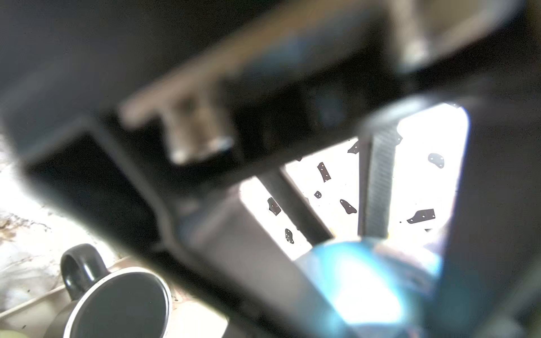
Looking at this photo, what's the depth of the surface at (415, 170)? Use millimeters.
444 millimeters
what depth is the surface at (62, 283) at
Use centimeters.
21.3 centimeters
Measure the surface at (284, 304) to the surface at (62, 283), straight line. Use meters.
0.299 meters
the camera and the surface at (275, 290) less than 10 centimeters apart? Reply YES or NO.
YES
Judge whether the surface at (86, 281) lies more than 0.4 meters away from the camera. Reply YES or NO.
NO
